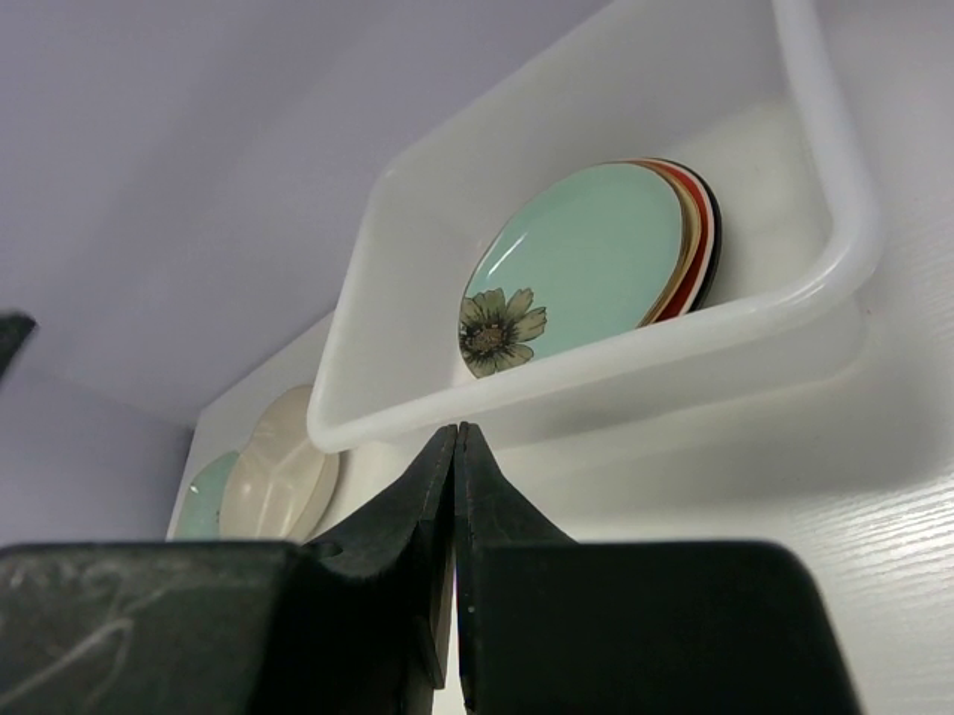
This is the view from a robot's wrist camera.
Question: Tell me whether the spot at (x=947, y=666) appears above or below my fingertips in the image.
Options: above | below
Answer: below

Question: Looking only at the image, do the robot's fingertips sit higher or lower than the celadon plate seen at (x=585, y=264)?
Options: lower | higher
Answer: lower

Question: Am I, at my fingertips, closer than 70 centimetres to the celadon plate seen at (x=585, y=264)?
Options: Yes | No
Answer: Yes

